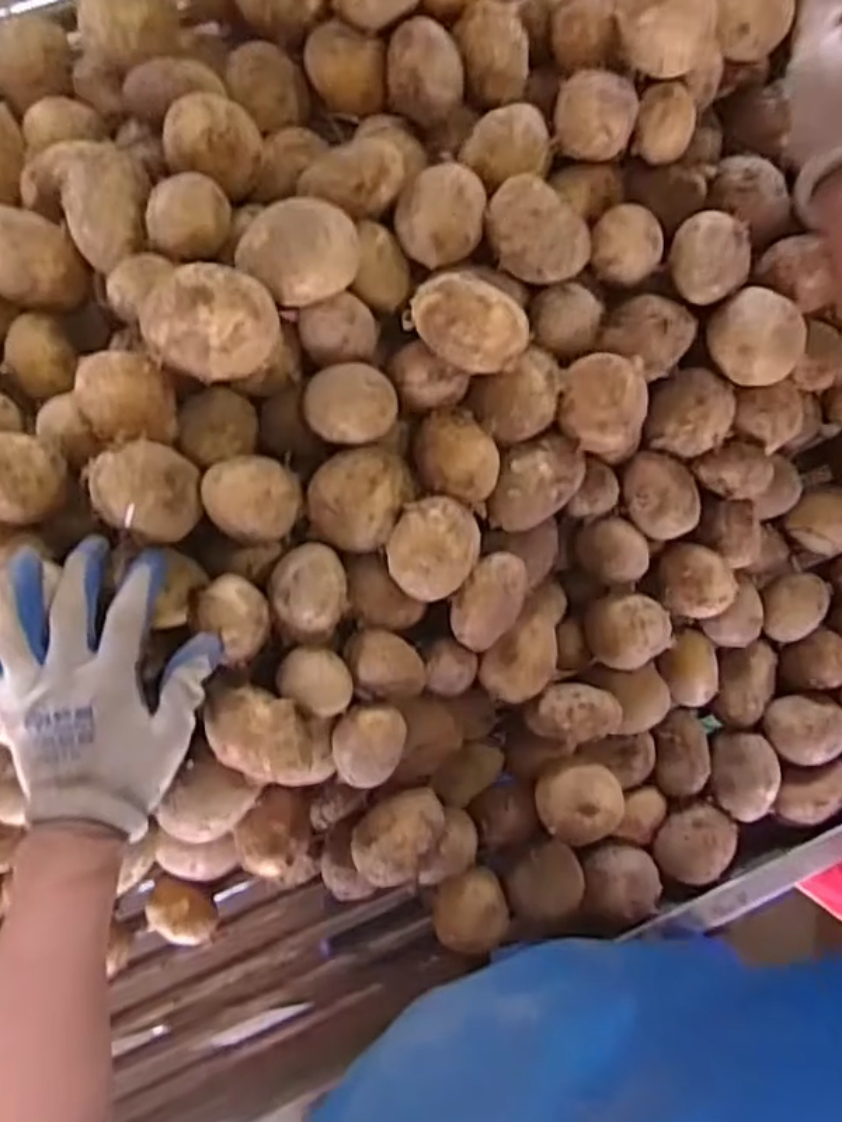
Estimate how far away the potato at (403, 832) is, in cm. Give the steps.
Endpoints: (398, 792), (398, 887)
Physical span ≈ 6.5 cm
Apparent span = 887 - 792 = 95 px
Focal length ≈ 830 px
Depth = focal length · physical span / apparent span = 830 · 6.5 / 95 = 56.8 cm
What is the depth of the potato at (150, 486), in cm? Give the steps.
Endpoints: (88, 493), (200, 493)
Physical span ≈ 6.8 cm
Apparent span = 200 - 88 = 112 px
Depth = focal length · physical span / apparent span = 830 · 6.8 / 112 = 50.4 cm
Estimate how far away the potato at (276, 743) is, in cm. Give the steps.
Endpoints: (202, 713), (334, 766)
Physical span ≈ 9.1 cm
Apparent span = √((334 - 202)² + (766 - 713)²) = 142 px
Depth = focal length · physical span / apparent span = 830 · 9.1 / 142 = 53.2 cm
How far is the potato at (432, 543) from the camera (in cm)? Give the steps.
Endpoints: (432, 496), (432, 603)
Physical span ≈ 6.9 cm
Apparent span = 603 - 496 = 107 px
Depth = focal length · physical span / apparent span = 830 · 6.9 / 107 = 53.5 cm
